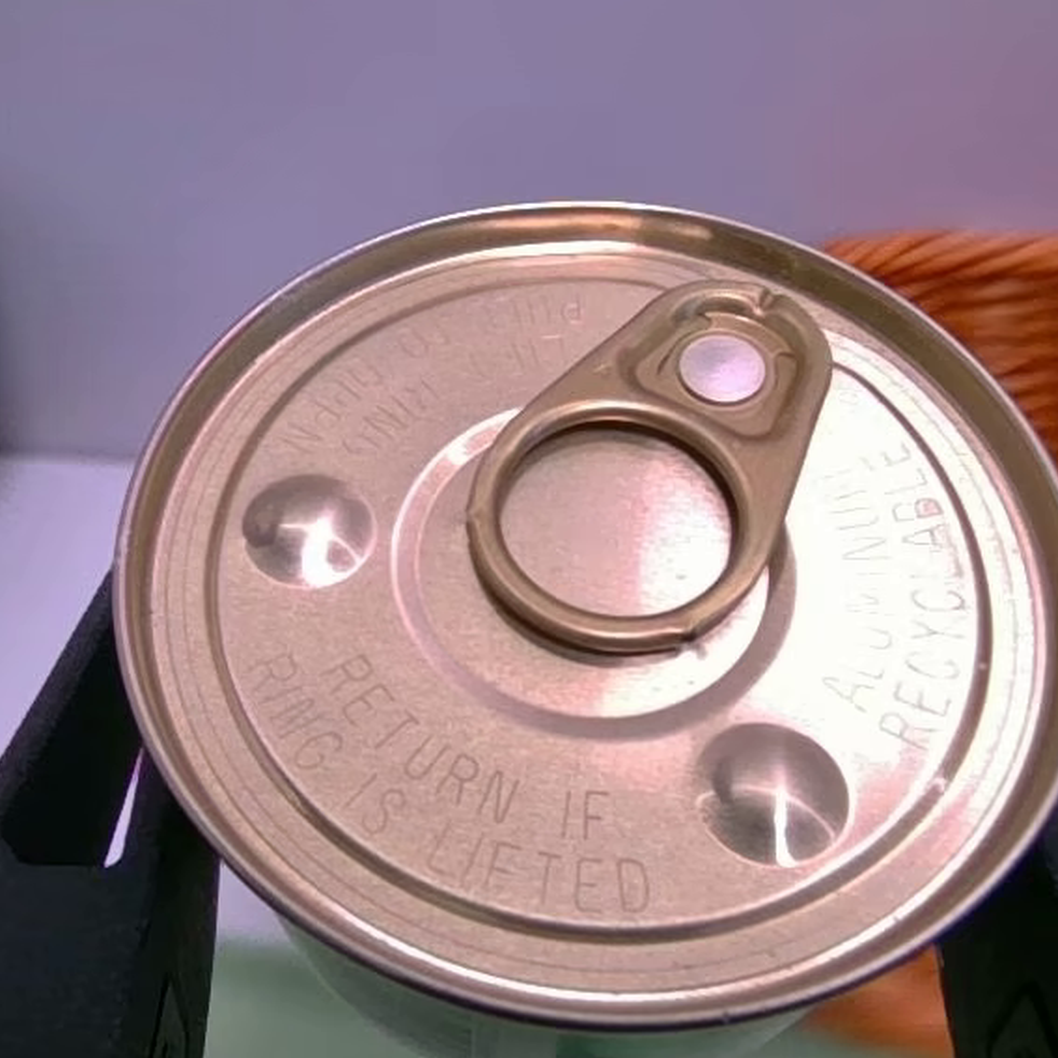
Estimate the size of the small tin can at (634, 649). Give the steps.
Real size ≈ 6.7 cm
Edge pixels: (311, 273), (900, 958)
Apparent size = sqrt((900 - 311)^2 + (958 - 273)^2) = 903 px
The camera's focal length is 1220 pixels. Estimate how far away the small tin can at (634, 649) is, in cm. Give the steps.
Distance = focal length * real size / apparent size = 1220 * 6.7 / 903 = 9.1 cm
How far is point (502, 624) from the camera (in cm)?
8.5
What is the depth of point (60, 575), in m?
0.39
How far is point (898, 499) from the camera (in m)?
0.09
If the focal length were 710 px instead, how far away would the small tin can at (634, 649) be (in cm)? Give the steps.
Distance = focal length * real size / apparent size = 710 * 6.7 / 903 = 5.3 cm
